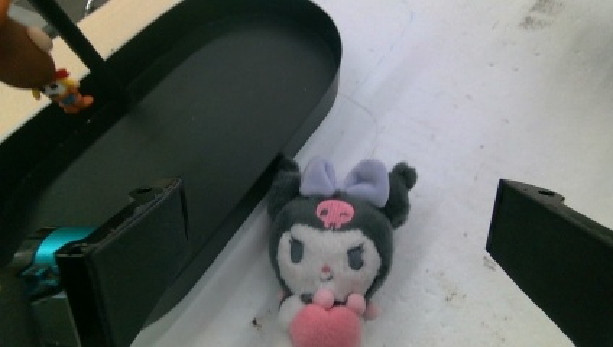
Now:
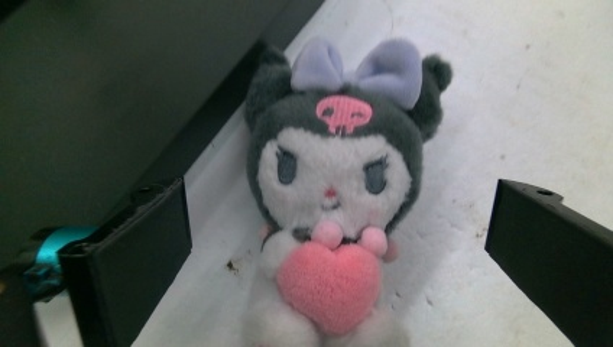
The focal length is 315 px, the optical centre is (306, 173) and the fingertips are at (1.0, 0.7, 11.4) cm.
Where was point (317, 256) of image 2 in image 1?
[316, 314]
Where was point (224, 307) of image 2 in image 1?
out of view
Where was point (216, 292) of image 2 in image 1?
[244, 343]
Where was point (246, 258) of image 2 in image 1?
[267, 316]
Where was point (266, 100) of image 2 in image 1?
[283, 198]
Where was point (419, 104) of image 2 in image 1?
[391, 202]
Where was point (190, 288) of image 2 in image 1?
[224, 340]
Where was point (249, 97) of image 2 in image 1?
[270, 195]
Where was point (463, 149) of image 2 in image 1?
[434, 229]
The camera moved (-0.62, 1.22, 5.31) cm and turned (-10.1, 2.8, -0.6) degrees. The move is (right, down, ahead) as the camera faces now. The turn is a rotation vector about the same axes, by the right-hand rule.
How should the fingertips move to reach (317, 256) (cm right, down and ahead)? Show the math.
In image 1: (316, 314)
Lens distortion: small
With the camera's turn undone = (316, 314) rotated by (10.1, -2.8, 0.6) degrees = (299, 252)
Parallax in x = 299 - 317 = -18 px
Pixels from centre = 299 - 306 = -7 px
Depth = (focal length · move right - pixels from centre · move ahead) / parallax = (315 · (-0.62) - (-7) · 5.31) / (-18) = (-195.3 - (-37.17)) / (-18) = -158.13 / (-18) = 8.8 cm
Right of the camera = (x - centre x) · depth / focal length = (317 - 306) · 8.8 / 315 = 0.3 cm
Down from the camera = (y - centre y) · depth / focal length = (256 - 173) · 8.8 / 315 = 2.3 cm
From the fingertips = (right, down, depth) - fingertips = (0.3, 2.3, 8.8) - (1.0, 0.7, 11.4) = (-0.7, 1.6, -2.6) cm
Between the fingers? maybe
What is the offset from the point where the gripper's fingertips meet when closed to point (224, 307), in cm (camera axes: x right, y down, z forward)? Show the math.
In image 1: out of view, so can't triangulate
Estimated depth ≈ 13.3 cm
Right of the camera = (x - centre x) · depth / focal length = (224 - 306) · 13.3 / 315 = -3.5 cm
Down from the camera = (y - centre y) · depth / focal length = (307 - 173) · 13.3 / 315 = 5.7 cm
From the fingertips = (right, down, depth) - fingertips = (-3.5, 5.7, 13.3) - (1.0, 0.7, 11.4) = (-4.5, 5.0, 1.9) cm
Between the fingers? no
